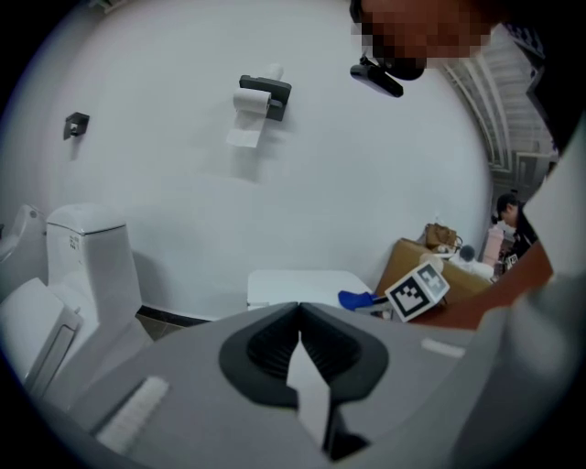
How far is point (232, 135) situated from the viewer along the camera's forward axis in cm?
36.0

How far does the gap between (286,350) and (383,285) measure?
0.878 m

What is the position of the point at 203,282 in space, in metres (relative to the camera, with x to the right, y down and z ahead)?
(-0.411, 0.217, 0.525)

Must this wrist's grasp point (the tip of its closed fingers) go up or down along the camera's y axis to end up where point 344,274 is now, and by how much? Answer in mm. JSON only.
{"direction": "down", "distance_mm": 105}

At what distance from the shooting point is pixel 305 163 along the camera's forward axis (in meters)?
0.493

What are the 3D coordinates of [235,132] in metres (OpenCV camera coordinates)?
(-0.195, -0.326, 0.362)

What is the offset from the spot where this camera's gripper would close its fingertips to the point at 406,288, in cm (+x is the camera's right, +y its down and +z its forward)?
(17.0, 3.4, 6.9)

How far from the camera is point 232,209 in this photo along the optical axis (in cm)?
47.9

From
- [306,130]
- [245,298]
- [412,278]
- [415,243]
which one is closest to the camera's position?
[412,278]

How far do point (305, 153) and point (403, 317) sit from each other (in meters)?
0.561

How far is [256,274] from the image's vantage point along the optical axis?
0.400m

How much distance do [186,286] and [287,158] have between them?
0.701 m

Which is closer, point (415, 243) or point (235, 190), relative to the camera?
point (235, 190)

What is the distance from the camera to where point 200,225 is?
18.30 inches

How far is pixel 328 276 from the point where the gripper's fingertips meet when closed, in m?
0.392

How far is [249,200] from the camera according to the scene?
0.485 metres

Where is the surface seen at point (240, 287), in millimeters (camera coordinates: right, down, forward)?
(-251, 240, 569)

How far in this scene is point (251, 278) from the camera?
0.378 m

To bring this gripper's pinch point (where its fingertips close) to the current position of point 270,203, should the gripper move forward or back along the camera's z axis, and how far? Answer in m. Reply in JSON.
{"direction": "forward", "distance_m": 0.396}

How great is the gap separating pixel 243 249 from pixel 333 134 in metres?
0.597

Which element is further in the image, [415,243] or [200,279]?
[415,243]

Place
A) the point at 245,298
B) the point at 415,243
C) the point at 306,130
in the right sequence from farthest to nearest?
the point at 415,243 → the point at 245,298 → the point at 306,130

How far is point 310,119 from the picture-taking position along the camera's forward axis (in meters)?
0.446

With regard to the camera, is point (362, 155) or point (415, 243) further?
point (415, 243)

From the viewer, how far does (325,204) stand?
0.555 m

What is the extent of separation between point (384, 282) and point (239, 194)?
0.902 m

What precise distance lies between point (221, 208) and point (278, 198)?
219 millimetres
